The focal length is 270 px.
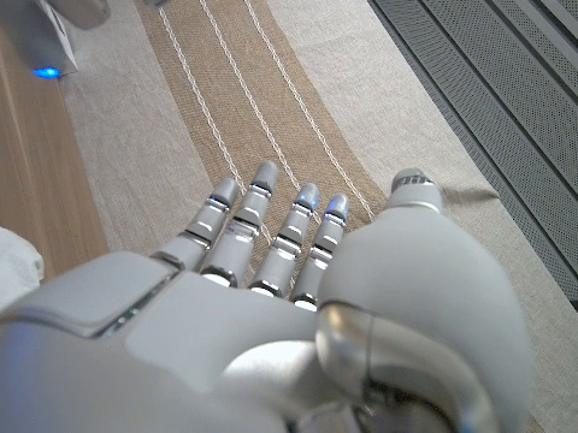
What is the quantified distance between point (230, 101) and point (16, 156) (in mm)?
394

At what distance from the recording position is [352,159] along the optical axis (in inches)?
24.43

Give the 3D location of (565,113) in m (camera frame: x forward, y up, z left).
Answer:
(0.986, 0.363, -1.059)

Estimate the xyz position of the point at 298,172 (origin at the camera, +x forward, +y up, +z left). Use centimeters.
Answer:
(59.9, 9.0, -2.2)

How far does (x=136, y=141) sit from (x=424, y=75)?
145.5cm

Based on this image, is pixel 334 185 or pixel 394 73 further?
pixel 394 73

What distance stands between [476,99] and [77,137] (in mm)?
1517

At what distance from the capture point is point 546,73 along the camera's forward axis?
1.001m

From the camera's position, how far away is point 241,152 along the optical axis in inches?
23.83

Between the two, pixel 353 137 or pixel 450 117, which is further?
pixel 450 117

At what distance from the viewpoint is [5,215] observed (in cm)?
30.6

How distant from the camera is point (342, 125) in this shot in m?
0.649

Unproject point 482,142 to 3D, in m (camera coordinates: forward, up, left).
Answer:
(1.272, 0.333, -0.945)

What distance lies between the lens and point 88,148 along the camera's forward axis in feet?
1.915

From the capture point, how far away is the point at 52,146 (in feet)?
1.575

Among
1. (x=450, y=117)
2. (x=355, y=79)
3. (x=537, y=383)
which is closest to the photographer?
(x=537, y=383)

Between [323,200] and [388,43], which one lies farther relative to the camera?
[388,43]

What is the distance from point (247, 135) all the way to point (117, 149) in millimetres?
273

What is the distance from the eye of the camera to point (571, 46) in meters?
0.921

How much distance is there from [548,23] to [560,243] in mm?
825

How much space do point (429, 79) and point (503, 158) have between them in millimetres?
531

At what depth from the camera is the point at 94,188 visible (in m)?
0.557

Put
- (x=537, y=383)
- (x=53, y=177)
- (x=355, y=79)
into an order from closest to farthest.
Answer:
1. (x=53, y=177)
2. (x=537, y=383)
3. (x=355, y=79)
